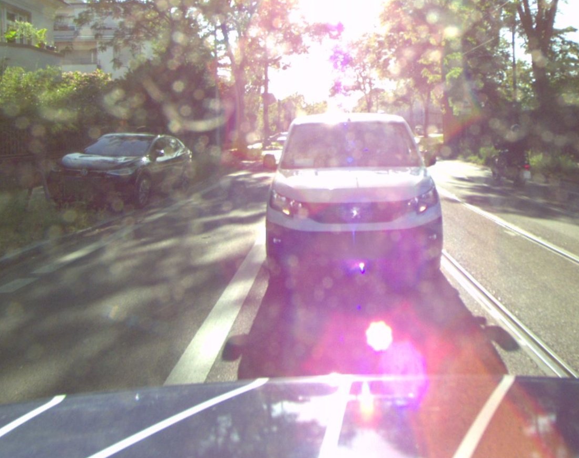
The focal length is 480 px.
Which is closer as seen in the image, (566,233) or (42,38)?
(566,233)

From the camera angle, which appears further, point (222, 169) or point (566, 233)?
point (222, 169)

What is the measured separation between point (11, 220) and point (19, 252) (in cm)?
162

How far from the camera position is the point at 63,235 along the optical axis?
26.7 ft

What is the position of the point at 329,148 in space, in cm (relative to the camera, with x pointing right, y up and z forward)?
(58, 113, 661)

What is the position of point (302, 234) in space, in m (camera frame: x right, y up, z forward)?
(0.14, -0.02, 4.35)

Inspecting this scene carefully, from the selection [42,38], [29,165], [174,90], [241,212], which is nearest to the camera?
[241,212]

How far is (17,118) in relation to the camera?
14741mm

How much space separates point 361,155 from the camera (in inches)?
248

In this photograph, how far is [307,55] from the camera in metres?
37.0

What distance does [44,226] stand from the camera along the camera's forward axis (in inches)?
327

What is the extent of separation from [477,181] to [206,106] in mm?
20166

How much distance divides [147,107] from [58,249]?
2103 centimetres

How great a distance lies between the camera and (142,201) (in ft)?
35.7

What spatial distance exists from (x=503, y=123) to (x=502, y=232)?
71.2 ft

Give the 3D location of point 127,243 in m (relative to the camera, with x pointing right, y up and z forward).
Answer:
(-2.53, -0.16, 8.24)

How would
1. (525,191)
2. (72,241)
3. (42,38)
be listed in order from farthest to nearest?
(42,38) → (525,191) → (72,241)

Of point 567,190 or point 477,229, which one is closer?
point 477,229

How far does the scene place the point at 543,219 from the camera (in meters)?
8.44

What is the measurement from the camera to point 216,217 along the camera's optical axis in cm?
1017

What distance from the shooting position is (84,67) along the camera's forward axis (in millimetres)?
38098

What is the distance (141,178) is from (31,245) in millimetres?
3374

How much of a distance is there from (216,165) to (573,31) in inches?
1532
